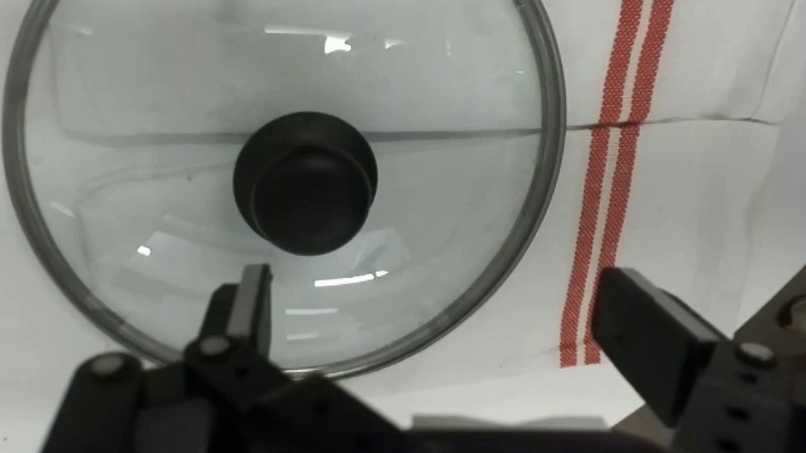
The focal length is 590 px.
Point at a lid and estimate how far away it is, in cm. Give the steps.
Pixel: (287, 102)
Edge pixels: (4, 151), (561, 151)
Apparent size = 561 - 4 = 557 px
True size ≈ 25.2 cm
Depth = focal length * true size / apparent size = 590 * 25.2 / 557 = 26.7 cm
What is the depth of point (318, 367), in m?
0.311
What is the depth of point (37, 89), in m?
0.251
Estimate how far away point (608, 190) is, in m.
0.302
